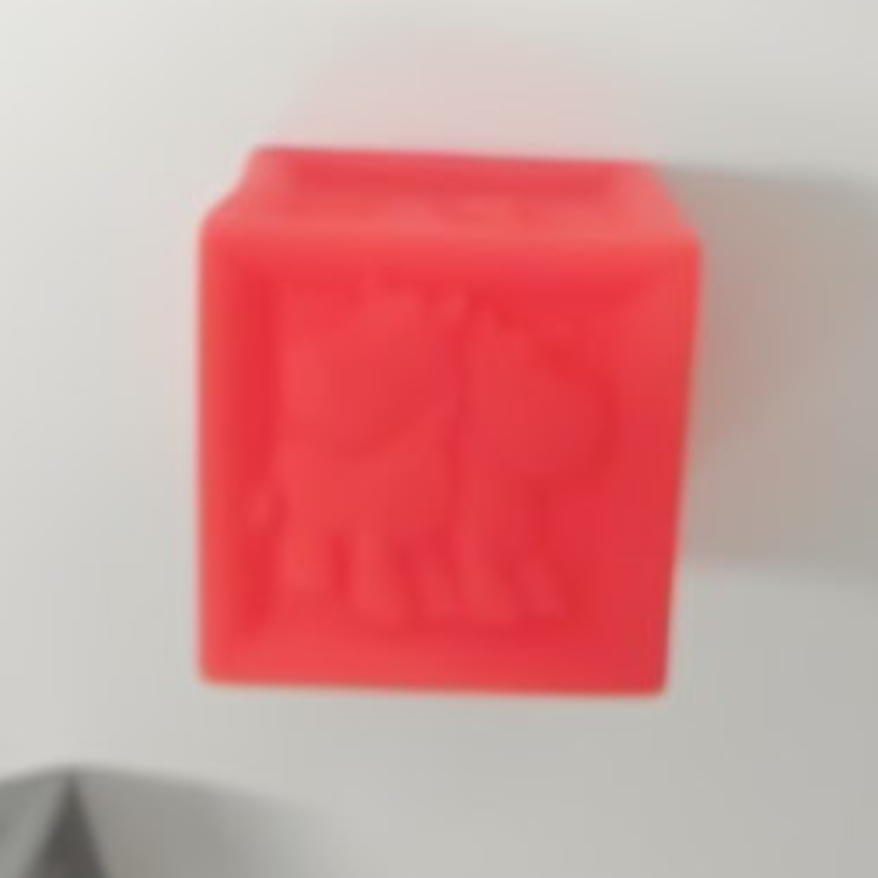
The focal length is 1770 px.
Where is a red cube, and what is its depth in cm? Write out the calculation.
Position in the image: (449, 341)
Opposite edges: (205, 414), (684, 430)
Size in the image = sqrt((684 - 205)^2 + (430 - 414)^2) = 479 px
Real size ≈ 5.2 cm
Distance = focal length * real size / size in the image = 1770 * 5.2 / 479 = 19.2 cm
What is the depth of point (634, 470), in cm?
19.6
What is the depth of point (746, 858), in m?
0.266
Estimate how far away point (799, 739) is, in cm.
26.0
